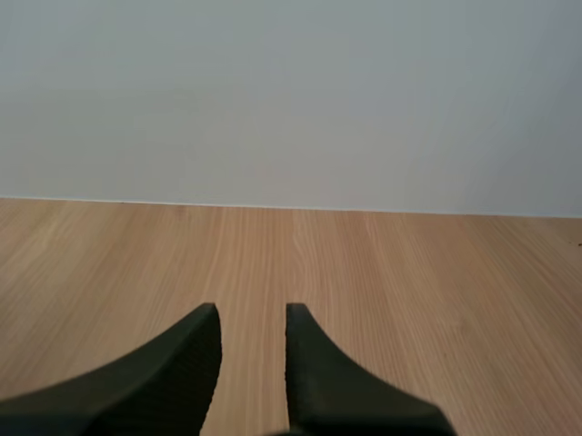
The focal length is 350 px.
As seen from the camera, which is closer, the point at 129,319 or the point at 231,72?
the point at 129,319

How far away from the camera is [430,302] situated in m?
0.313

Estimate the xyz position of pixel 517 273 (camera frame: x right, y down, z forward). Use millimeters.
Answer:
(224, 52, 348)

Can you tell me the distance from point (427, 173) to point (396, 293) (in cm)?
15.3

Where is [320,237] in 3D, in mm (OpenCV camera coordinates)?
(29, 17, 379)

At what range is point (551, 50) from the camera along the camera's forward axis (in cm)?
31.9

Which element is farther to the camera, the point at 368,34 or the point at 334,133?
the point at 334,133

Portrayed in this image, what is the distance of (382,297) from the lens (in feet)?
1.032

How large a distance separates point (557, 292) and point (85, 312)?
16.65 inches

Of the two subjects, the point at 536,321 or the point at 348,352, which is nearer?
the point at 348,352

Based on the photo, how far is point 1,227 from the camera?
36.5cm

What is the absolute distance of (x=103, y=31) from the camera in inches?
11.99

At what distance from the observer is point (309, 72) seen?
0.328 metres

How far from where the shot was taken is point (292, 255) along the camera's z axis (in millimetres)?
354

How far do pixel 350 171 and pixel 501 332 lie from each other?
21.1cm

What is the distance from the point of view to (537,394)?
0.248 m

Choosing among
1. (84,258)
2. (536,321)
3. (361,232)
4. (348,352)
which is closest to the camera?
(348,352)

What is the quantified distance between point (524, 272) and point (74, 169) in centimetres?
48.8

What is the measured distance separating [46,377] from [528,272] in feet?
1.391

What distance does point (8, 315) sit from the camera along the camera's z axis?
0.278 m

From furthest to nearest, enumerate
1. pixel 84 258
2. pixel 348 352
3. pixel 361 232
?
1. pixel 361 232
2. pixel 84 258
3. pixel 348 352

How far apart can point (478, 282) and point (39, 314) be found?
1.267 feet

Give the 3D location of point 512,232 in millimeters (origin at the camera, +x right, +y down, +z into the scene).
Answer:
(254, 13, 405)
